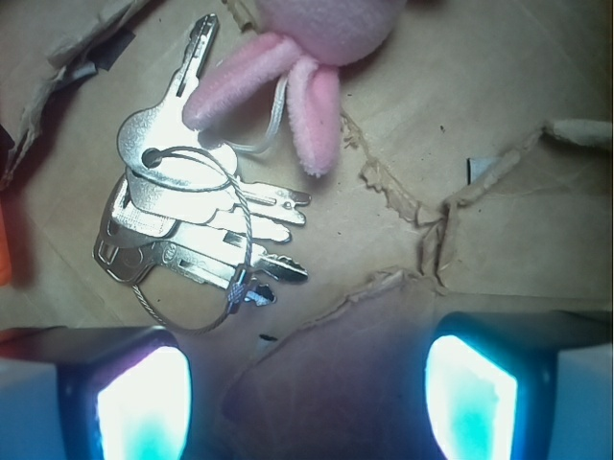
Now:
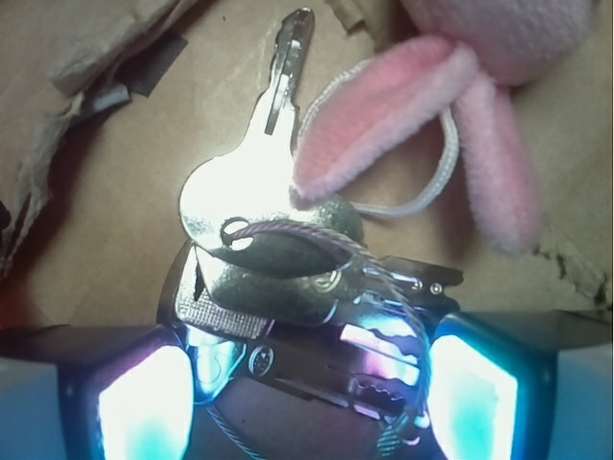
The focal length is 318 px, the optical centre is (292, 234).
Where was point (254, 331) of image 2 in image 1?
[163, 230]
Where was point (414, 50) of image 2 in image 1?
[260, 41]
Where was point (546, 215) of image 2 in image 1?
[375, 159]
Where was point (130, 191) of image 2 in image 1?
[93, 133]
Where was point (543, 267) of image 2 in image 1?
[374, 198]
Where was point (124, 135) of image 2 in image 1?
[91, 96]
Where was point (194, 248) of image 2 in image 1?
[128, 169]
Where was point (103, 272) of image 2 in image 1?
[71, 187]
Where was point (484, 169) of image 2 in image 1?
[295, 115]
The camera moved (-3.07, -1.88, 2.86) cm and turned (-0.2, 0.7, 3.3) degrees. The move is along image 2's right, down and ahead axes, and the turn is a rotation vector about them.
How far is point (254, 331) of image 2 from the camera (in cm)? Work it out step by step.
Same point in image 1: (163, 230)
Lens distortion: small
Corrected for the turn = (163, 230) rotated by (0.2, -0.7, -3.3) degrees = (158, 236)
Parallax in x = 158 - 254 = -96 px
Pixels from centre = 158 - 292 = -134 px
Depth = (focal length * move right - pixels from centre * move ahead) / parallax = (318 * (-3.07) - (-134) * 2.86) / (-96) = (-976.26 - (-383.24)) / (-96) = -593.02 / (-96) = 6.2 cm
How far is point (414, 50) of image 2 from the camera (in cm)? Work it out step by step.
Same point in image 1: (260, 41)
Lens distortion: too large to triangulate
Depth by eye: about 4.7 cm
